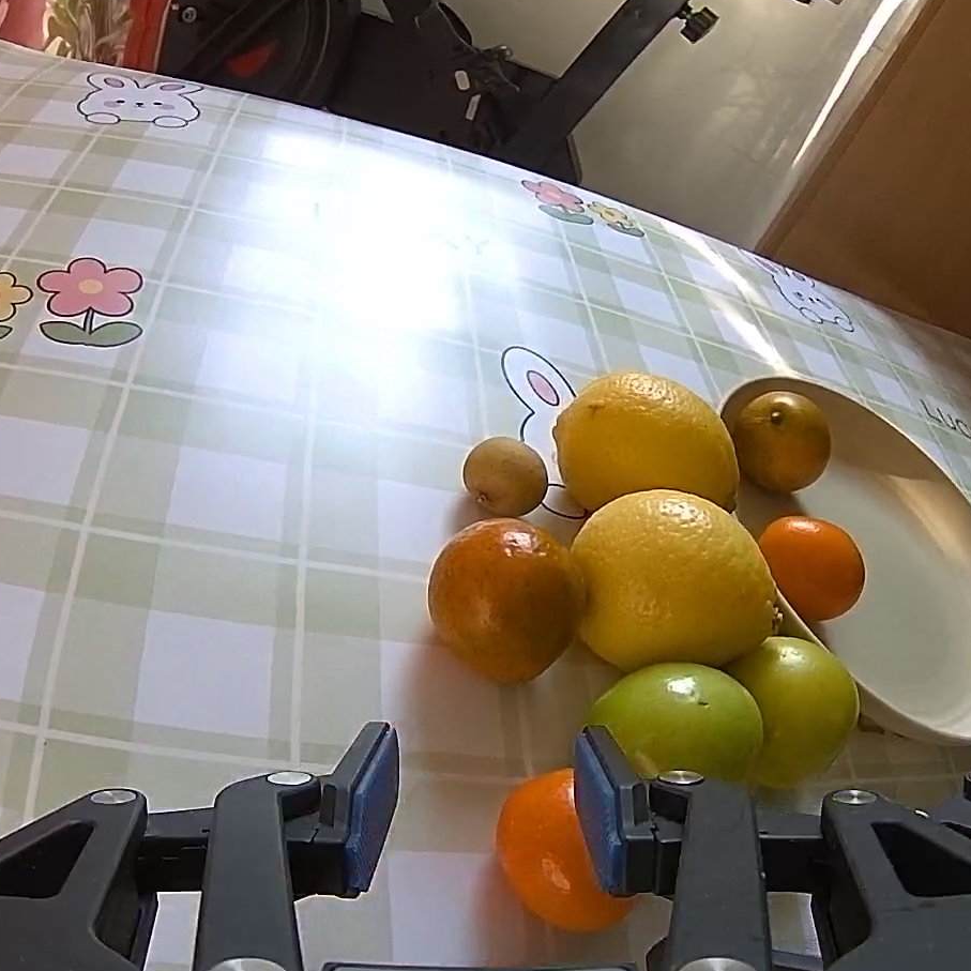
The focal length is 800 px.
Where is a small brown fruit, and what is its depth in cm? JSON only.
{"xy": [500, 471], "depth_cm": 25.3}
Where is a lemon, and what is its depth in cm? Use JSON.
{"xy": [637, 431], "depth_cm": 24.9}
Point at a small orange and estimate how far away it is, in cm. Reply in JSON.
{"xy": [542, 852], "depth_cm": 17.3}
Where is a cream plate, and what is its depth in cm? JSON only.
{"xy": [940, 654], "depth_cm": 31.1}
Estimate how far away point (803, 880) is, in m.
0.091
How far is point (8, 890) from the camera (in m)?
0.070
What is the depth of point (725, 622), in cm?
21.1
